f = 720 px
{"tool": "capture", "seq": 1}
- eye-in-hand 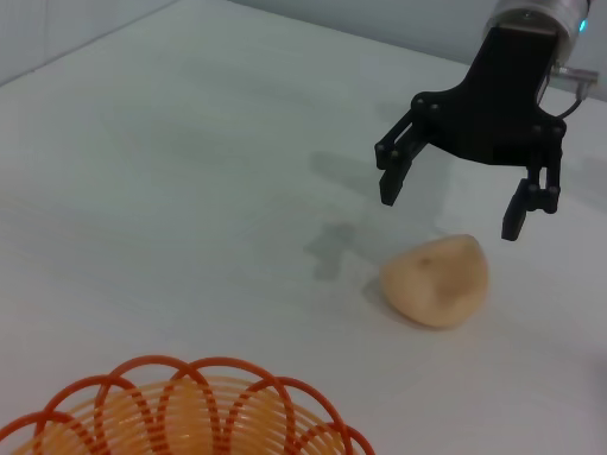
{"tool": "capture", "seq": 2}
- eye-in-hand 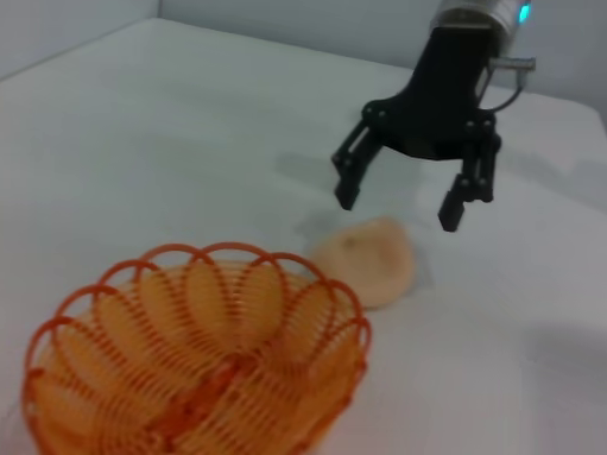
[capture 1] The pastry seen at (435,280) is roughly 6 cm across.
